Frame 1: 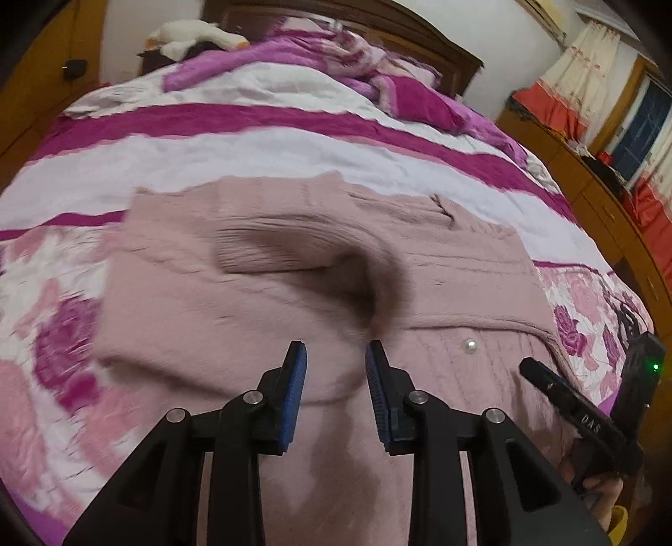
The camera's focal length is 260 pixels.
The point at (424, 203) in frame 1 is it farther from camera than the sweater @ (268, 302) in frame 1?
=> Yes.
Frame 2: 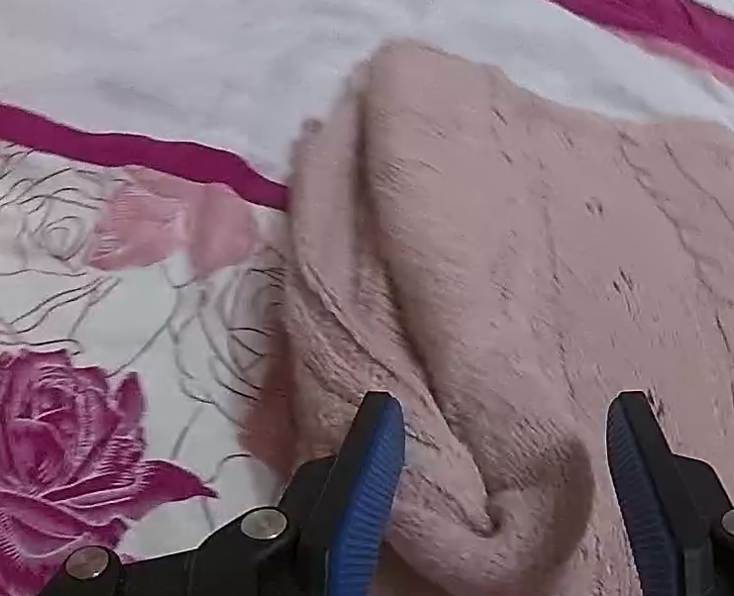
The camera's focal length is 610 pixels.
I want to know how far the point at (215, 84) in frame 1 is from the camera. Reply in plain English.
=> The point at (215, 84) in frame 1 is at a depth of 397 millimetres.
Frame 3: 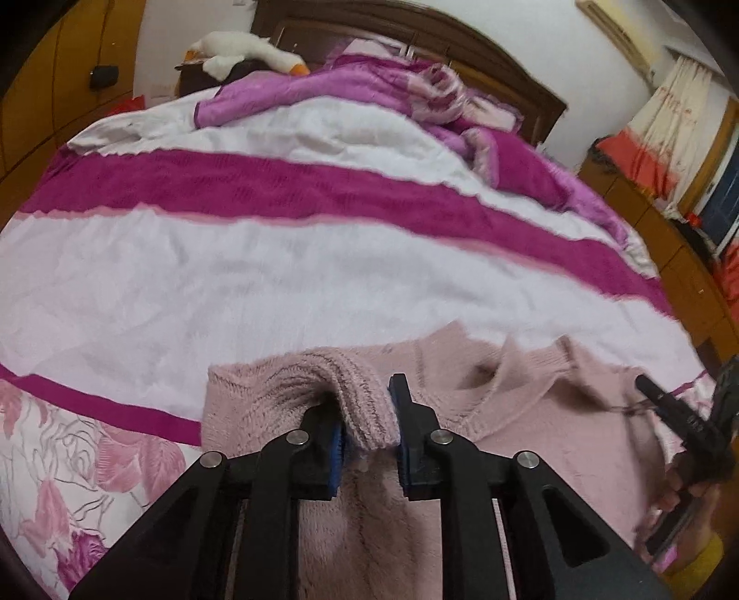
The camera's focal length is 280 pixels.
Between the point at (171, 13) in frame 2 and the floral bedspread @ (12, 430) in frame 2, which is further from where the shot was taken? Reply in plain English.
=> Comparing the floral bedspread @ (12, 430) in frame 2 with the point at (171, 13) in frame 2, the object at greater depth is the point at (171, 13) in frame 2.
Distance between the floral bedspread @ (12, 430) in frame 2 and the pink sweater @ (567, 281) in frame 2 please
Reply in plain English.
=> The actual distance between the floral bedspread @ (12, 430) in frame 2 and the pink sweater @ (567, 281) in frame 2 is close to 180 millimetres.
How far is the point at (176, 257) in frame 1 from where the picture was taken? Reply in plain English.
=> The point at (176, 257) in frame 1 has a depth from the camera of 148 millimetres.
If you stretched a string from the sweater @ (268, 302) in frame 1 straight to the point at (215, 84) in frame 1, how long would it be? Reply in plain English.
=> In the real scene, the sweater @ (268, 302) in frame 1 and the point at (215, 84) in frame 1 are separated by 555 millimetres, point to point.
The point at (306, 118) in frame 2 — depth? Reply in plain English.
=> In camera coordinates, the point at (306, 118) in frame 2 has a depth of 252 millimetres.
